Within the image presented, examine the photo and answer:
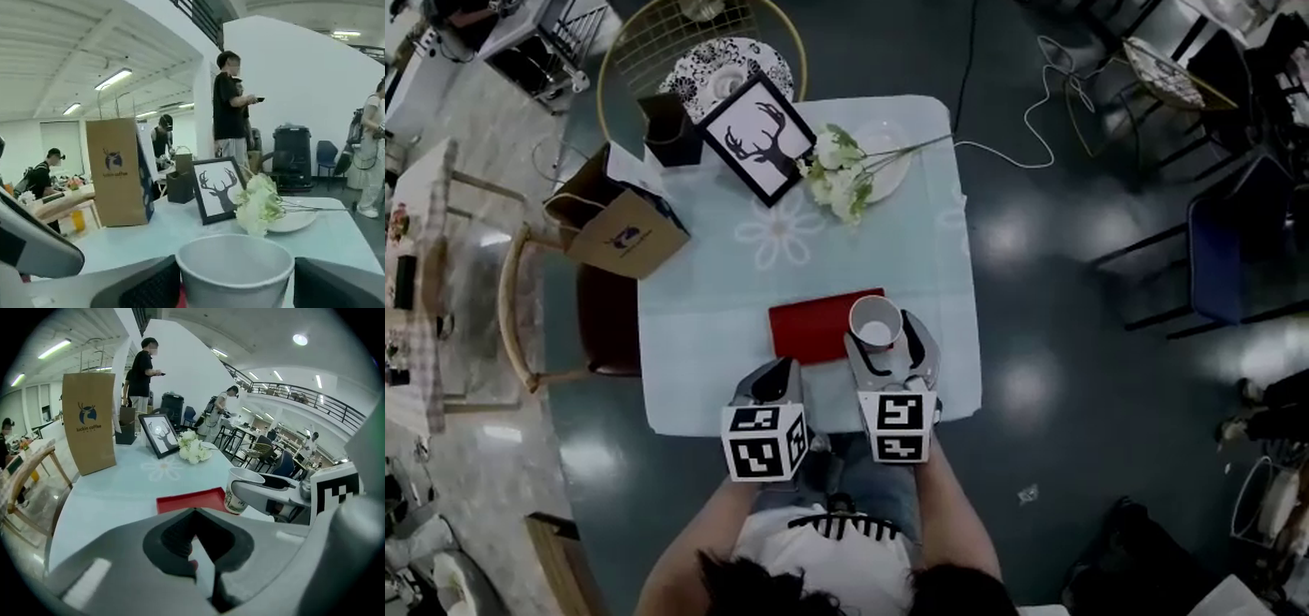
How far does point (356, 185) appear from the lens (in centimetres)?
166.7

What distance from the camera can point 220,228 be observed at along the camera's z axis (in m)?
0.336

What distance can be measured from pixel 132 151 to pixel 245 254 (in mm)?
356

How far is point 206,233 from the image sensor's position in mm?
327

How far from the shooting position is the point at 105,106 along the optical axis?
5053 millimetres

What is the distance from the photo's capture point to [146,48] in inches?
110.18

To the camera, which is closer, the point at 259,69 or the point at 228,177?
the point at 228,177

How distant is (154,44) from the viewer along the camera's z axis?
2697 millimetres

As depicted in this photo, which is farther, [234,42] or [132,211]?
[234,42]

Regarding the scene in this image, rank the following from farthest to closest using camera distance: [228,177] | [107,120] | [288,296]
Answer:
[228,177]
[107,120]
[288,296]

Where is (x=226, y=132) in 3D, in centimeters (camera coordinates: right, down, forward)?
(32.3, -21.3, 155.9)

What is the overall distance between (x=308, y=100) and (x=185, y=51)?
222.2 centimetres

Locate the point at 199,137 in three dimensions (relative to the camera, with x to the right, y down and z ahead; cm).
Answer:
(10.4, -27.7, 284.1)

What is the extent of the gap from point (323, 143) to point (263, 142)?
105.5 cm

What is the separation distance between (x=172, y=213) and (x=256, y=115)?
9.090 feet

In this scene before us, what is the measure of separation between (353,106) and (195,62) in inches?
112.58

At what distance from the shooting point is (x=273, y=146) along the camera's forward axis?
103.49 inches

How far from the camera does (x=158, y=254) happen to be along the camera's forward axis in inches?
11.02

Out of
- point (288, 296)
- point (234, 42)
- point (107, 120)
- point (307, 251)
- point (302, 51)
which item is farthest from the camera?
point (234, 42)

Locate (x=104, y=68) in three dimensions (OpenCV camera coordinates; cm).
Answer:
(-181.2, -171.9, 314.8)

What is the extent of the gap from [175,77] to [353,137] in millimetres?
3642

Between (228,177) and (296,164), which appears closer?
(228,177)

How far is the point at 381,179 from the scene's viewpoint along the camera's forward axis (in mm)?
918
